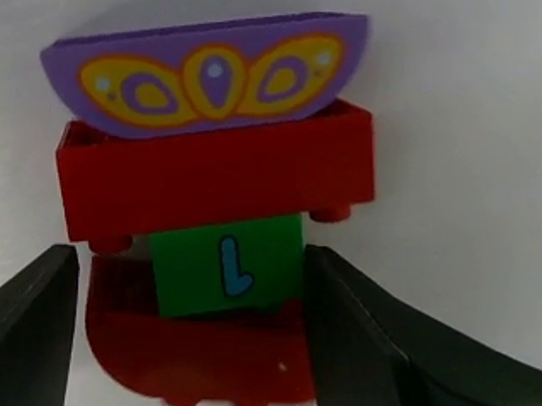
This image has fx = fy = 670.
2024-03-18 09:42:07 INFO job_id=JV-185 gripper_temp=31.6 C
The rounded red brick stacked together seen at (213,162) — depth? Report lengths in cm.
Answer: 13 cm
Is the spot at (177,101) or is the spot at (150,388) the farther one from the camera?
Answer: The spot at (150,388)
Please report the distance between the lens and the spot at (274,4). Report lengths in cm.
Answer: 15 cm
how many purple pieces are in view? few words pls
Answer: One purple piece.
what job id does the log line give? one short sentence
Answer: The job ID is JV-185.
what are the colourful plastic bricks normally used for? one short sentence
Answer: They are toy bricks that are stacked together to build things.
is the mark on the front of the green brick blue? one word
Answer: Yes
